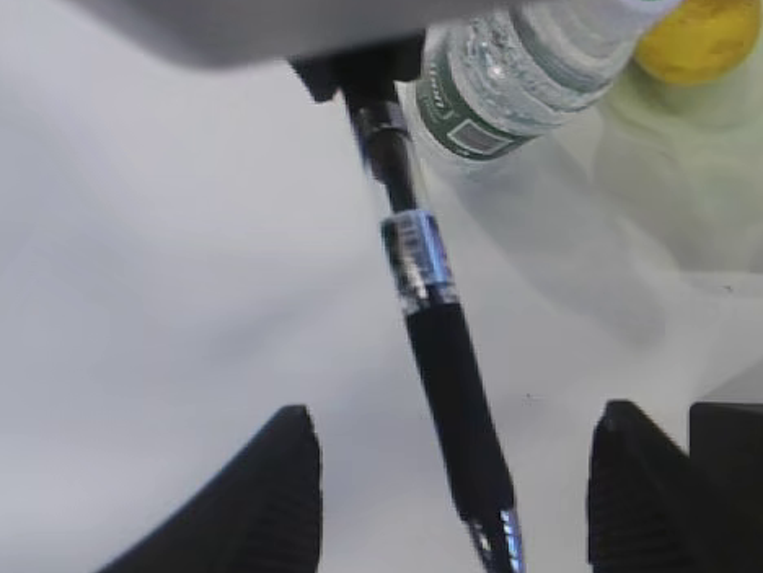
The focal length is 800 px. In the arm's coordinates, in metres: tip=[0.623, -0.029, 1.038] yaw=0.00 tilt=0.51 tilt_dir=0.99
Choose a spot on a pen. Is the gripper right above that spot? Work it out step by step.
Pen: pixel (441, 337)
Where the gripper would land: (277, 311)
Offset right in the image ~ 0.011 m
Offset up in the image ~ 0.009 m (measured in the arm's xy plane; from this camera angle, the point appears below the landing spot)
Image right, in the arm's axes = (cos(yaw), sin(yaw)) = (cos(0.00), sin(0.00)) = (1.000, 0.000)
Image up, in the arm's axes = (-sin(yaw), cos(yaw)) = (0.000, 1.000)
Move = offset right * image right + offset up * image up = 0.011 * (1.000, 0.000) + 0.009 * (0.000, 1.000) = (0.011, 0.009) m
New position = tip + move = (0.623, -0.029) + (0.011, 0.009) = (0.634, -0.020) m
Length of the move = sqrt(0.011**2 + 0.009**2) = 0.014 m
Lined up (within 0.02 m)? 0.014 < 0.02, so yes
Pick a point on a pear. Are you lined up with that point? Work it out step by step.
Pear: pixel (705, 30)
Where the gripper would land: (277, 311)
Offset right in the image ~ 0.194 m
Offset up in the image ~ 0.131 m
Image right, in the arm's axes = (cos(yaw), sin(yaw)) = (cos(0.00), sin(0.00)) = (1.000, 0.000)
Image up, in the arm's axes = (-sin(yaw), cos(yaw)) = (0.000, 1.000)
Move = offset right * image right + offset up * image up = 0.194 * (1.000, 0.000) + 0.131 * (0.000, 1.000) = (0.194, 0.131) m
New position = tip + move = (0.623, -0.029) + (0.194, 0.131) = (0.817, 0.102) m
Length of the move = sqrt(0.194**2 + 0.131**2) = 0.234 m
Lined up (within 0.02 m)? 0.234 >= 0.02, so no
